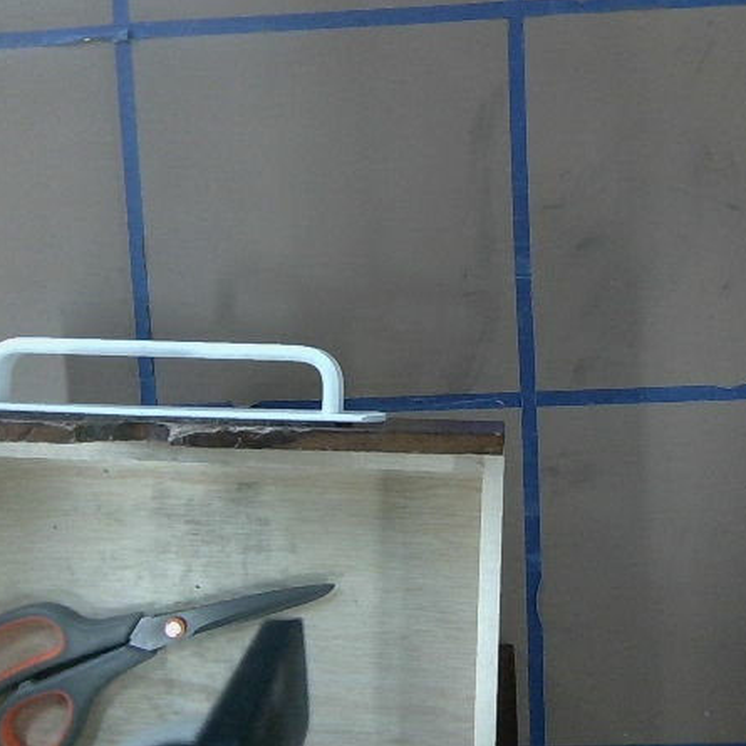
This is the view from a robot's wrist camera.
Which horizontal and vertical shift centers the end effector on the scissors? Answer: 0.225 m to the left / 0.108 m down
